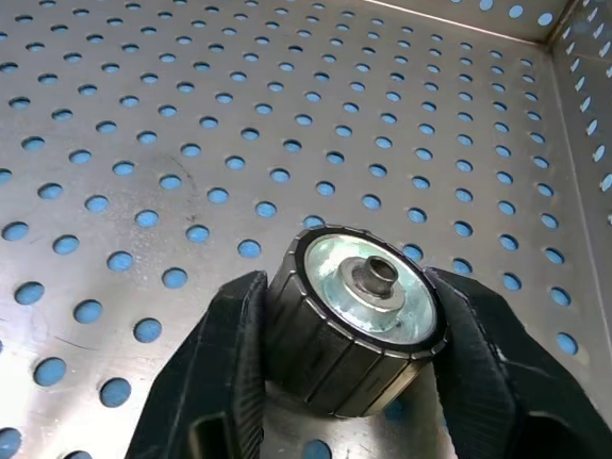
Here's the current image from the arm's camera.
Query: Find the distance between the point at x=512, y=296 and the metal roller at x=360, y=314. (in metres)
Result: 0.079 m
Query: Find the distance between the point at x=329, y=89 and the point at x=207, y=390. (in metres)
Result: 0.153 m
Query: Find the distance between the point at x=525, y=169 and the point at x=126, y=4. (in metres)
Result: 0.197 m
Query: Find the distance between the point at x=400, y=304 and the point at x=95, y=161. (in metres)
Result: 0.110 m
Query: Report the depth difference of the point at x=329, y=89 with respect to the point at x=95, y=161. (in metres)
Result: 0.048 m
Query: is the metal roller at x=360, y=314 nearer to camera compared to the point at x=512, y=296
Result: Yes
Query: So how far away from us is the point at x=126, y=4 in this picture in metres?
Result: 0.200 m
